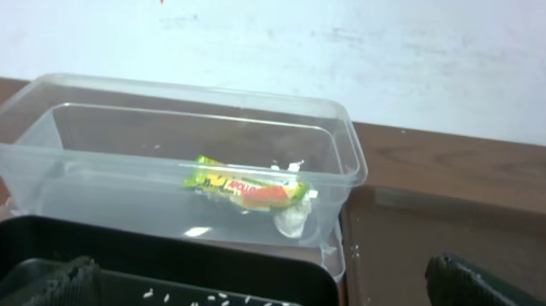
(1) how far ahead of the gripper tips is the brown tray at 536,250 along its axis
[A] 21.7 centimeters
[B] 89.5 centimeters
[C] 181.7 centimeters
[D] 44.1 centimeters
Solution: [A] 21.7 centimeters
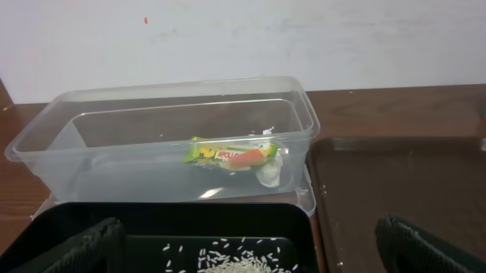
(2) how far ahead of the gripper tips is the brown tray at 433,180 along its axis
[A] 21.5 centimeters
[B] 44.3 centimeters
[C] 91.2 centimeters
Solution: [A] 21.5 centimeters
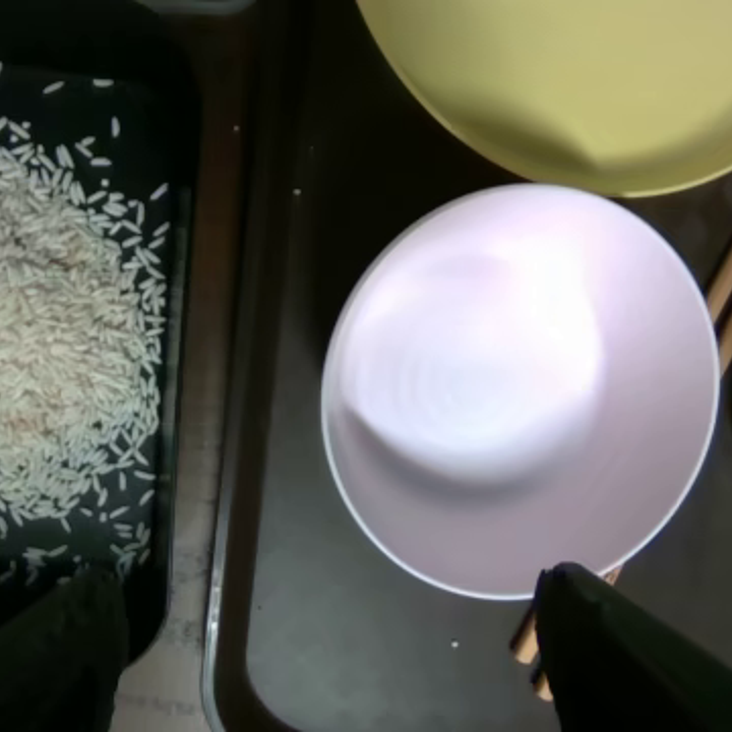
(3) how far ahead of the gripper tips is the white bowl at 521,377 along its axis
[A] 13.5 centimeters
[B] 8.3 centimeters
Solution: [A] 13.5 centimeters
